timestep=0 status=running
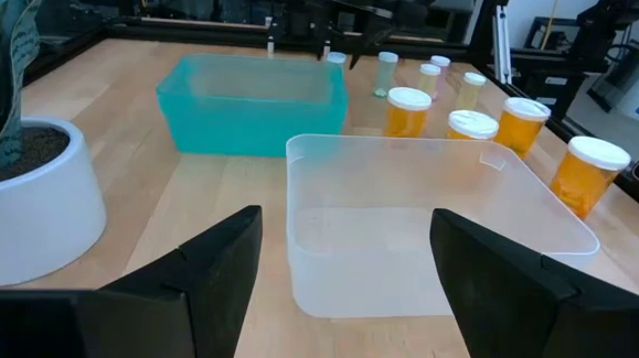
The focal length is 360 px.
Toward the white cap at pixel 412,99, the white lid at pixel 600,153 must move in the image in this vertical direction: up.
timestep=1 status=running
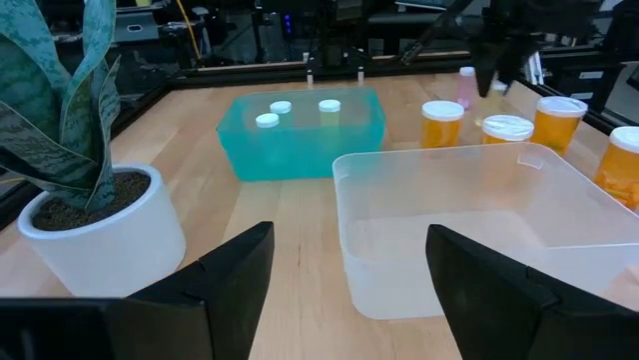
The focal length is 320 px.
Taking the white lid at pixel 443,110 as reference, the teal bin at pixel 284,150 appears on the left side in the photo.
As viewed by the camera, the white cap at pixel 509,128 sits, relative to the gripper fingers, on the right.
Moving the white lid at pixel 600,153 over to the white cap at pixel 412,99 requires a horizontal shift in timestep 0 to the left.
